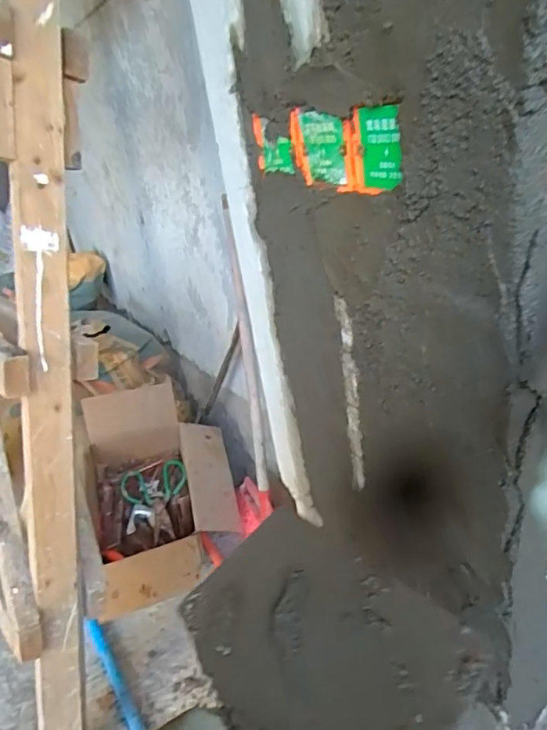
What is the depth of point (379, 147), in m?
0.44
